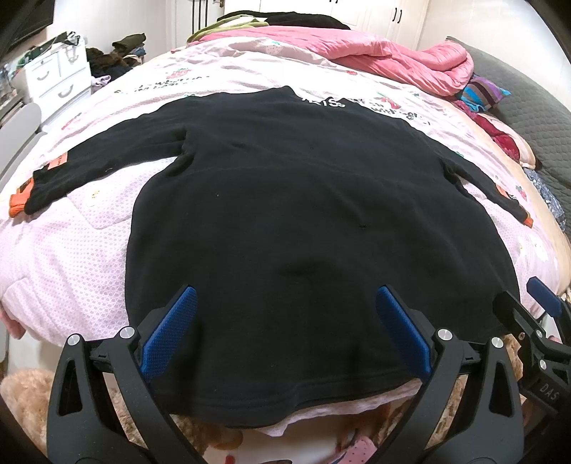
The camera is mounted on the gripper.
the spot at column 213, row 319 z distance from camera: 4.7 inches
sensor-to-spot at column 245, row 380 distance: 4.0 inches
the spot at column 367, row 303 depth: 5.5 inches
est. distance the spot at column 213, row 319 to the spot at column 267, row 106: 12.1 inches
